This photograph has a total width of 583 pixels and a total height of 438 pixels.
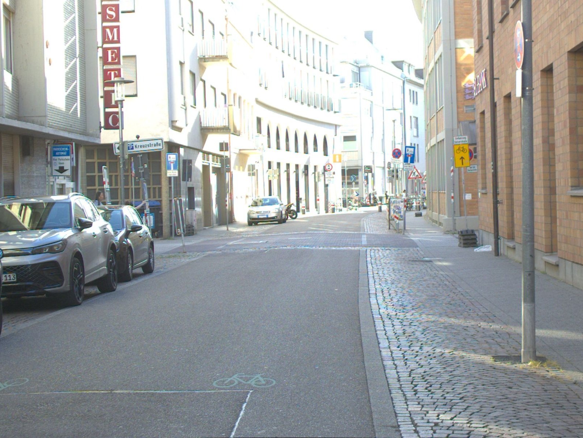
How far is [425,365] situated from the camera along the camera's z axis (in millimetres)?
11117

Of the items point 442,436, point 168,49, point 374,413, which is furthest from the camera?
point 168,49

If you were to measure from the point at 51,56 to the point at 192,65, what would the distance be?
21.1m

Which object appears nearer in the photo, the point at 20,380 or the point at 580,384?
the point at 580,384

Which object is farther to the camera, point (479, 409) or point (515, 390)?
point (515, 390)

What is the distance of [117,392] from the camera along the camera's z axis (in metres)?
9.67

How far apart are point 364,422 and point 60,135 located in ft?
73.5

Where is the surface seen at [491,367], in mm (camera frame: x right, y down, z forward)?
(1752, 1285, 10939)

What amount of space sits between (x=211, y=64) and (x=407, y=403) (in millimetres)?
46990

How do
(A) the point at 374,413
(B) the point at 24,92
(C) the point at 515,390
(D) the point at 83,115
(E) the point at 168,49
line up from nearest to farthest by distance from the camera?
(A) the point at 374,413
(C) the point at 515,390
(B) the point at 24,92
(D) the point at 83,115
(E) the point at 168,49

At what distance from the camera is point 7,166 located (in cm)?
2689

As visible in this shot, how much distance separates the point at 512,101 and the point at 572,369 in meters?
18.0

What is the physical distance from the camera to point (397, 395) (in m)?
9.49

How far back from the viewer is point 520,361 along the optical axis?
11179mm

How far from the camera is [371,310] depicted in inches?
630

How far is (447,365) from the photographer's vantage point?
36.4 ft

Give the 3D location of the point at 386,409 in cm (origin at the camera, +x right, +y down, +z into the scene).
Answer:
(67, 134, 887)

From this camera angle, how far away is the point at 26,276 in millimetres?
17174

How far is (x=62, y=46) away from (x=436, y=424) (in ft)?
79.5

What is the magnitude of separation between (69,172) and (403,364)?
19.9 metres

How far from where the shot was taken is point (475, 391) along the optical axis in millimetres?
9646

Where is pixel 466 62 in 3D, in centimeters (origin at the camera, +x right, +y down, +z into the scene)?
(639, -569, 4572)
